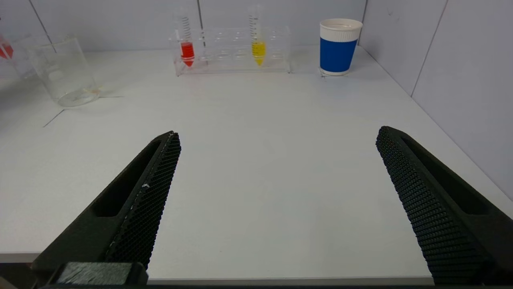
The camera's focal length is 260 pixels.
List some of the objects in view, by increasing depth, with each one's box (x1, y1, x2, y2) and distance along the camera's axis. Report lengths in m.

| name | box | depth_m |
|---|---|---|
| clear plastic cup | [27, 35, 100, 107] | 0.411 |
| blue paper cup | [320, 18, 363, 75] | 0.464 |
| test tube | [175, 7, 194, 67] | 0.509 |
| test tube | [249, 4, 266, 67] | 0.510 |
| clear test tube rack | [170, 26, 291, 76] | 0.628 |

